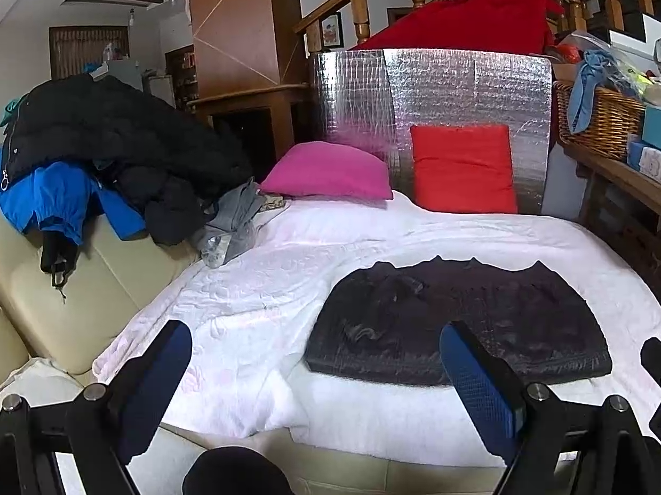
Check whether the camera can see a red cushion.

yes

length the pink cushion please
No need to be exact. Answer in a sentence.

Judging from the image, the pink cushion is about 373 millimetres long.

